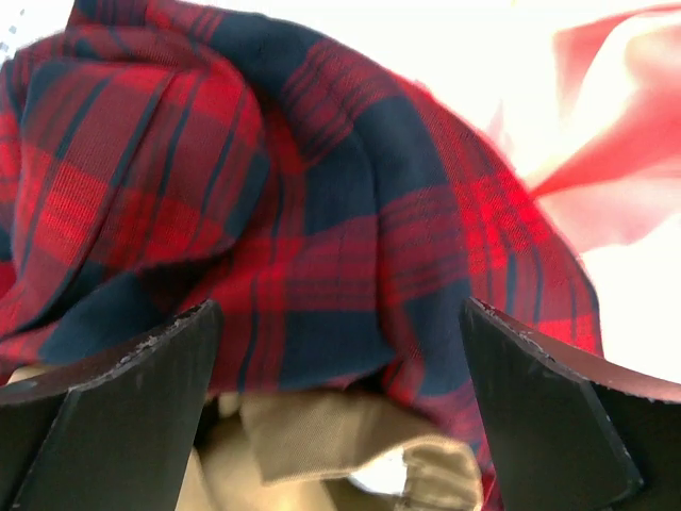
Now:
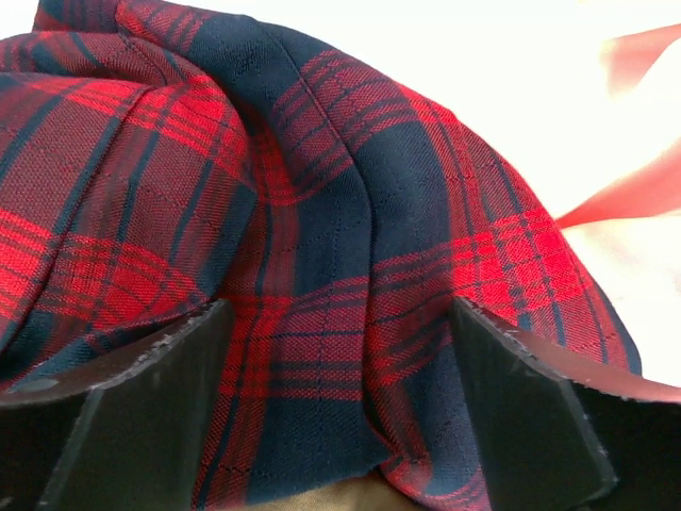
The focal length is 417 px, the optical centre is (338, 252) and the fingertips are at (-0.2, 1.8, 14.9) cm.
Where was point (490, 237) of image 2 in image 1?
[472, 191]
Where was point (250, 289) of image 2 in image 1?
[271, 233]
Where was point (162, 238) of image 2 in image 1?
[195, 194]
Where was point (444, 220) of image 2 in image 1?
[433, 176]
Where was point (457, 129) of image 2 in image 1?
[436, 103]
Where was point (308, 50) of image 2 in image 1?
[310, 39]
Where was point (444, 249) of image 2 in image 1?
[436, 199]
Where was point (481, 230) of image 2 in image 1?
[465, 184]
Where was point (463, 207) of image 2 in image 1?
[449, 165]
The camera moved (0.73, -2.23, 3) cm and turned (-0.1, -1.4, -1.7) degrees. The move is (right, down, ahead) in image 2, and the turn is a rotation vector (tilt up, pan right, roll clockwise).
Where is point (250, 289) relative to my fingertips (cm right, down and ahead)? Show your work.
Same point in image 1: (271, 233)
Lens distortion: small
Corrected for the turn = (271, 233) rotated by (0.1, 1.4, 1.7) degrees = (282, 231)
Shift in y = 231 - 289 = -58 px
Pixels from centre = 231 - 252 = -21 px
Depth = (focal length × move down - pixels from centre × move ahead) / shift = (417 × (-2.23) - (-21) × 3) / (-58) = (-929.91 - (-63)) / (-58) = -866.91 / (-58) = 14.9 cm
Right of the camera = (x - centre x) × depth / focal length = (250 - 338) × 14.9 / 417 = -3.1 cm
Down from the camera = (y - centre y) × depth / focal length = (289 - 252) × 14.9 / 417 = 1.3 cm
From the fingertips = (right, down, depth) - fingertips = (-3.1, 1.3, 14.9) - (-0.2, 1.8, 14.9) = (-2.9, -0.5, 0.0) cm
If I closed now, would that point be between the fingertips? maybe
